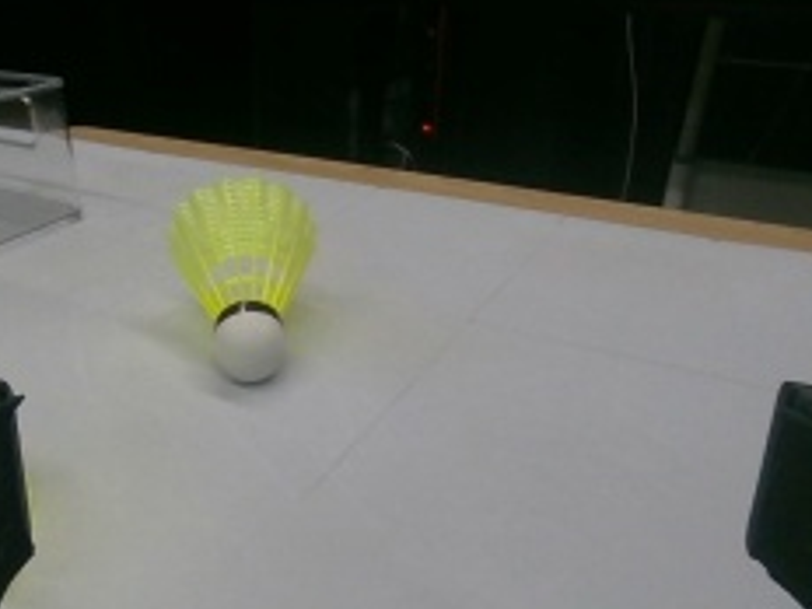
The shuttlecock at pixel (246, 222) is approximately 4.7 cm in width.
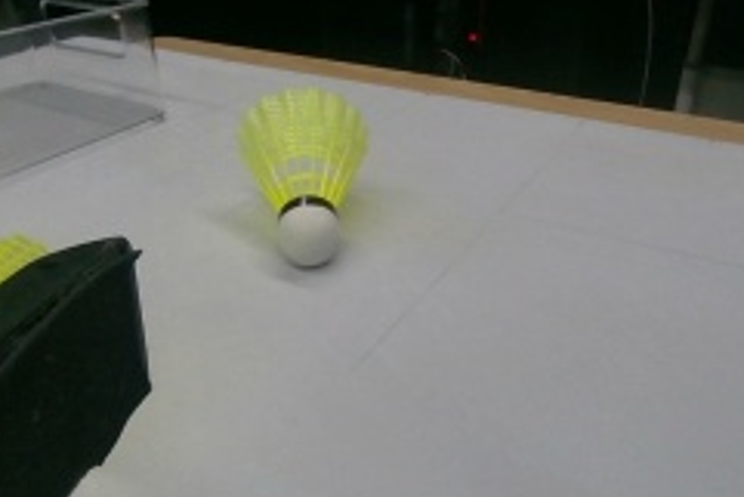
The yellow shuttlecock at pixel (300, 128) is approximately 4.5 cm in width.
